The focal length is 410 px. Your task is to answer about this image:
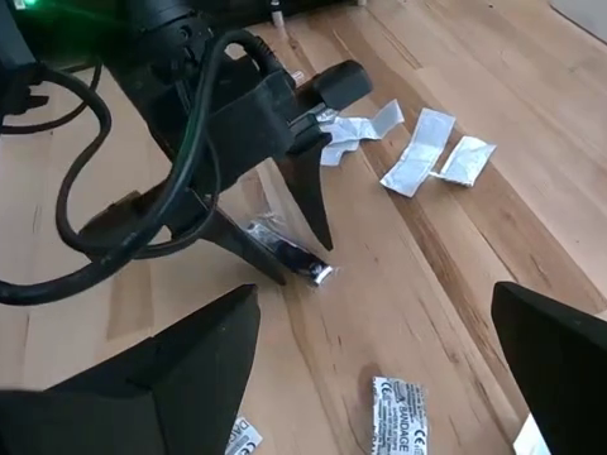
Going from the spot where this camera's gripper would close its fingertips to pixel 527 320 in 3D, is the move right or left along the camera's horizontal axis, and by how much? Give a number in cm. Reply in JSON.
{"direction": "right", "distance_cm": 2.7}

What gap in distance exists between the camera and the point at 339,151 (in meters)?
0.34

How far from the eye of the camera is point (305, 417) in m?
0.22

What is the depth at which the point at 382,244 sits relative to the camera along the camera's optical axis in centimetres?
28.4

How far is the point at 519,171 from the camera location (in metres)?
0.30

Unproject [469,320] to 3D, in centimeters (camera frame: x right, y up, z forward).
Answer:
(10.1, -5.6, 24.0)

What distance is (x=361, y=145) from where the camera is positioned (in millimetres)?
347

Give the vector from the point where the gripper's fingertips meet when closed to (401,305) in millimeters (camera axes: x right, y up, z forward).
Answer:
(40, -30, 147)

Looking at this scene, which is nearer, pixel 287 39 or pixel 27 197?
pixel 27 197

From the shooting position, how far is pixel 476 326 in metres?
0.24

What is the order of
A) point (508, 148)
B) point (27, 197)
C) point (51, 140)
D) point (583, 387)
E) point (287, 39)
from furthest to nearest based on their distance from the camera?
point (287, 39)
point (51, 140)
point (27, 197)
point (508, 148)
point (583, 387)

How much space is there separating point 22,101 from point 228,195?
0.18 meters

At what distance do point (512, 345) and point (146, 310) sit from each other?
24.7 cm

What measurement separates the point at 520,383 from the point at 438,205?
219 millimetres

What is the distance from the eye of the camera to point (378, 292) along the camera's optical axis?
0.859 ft

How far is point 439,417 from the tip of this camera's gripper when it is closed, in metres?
0.14

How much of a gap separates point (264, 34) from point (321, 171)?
0.24m

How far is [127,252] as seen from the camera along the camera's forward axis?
0.434 ft

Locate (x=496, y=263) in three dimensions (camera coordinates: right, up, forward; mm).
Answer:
(127, -24, 259)

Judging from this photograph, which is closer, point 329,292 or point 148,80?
point 148,80

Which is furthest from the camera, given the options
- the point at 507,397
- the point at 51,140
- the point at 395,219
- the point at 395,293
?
the point at 51,140

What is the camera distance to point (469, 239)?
0.27m

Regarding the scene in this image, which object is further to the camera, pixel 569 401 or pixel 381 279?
pixel 381 279

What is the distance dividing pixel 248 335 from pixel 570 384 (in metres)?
0.07

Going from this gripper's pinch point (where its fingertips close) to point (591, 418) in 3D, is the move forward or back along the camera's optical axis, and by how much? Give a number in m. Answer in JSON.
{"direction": "back", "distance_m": 0.041}

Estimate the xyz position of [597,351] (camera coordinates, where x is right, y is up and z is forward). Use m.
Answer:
(0.050, -0.021, 0.065)

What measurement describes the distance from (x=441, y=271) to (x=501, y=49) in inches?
10.82
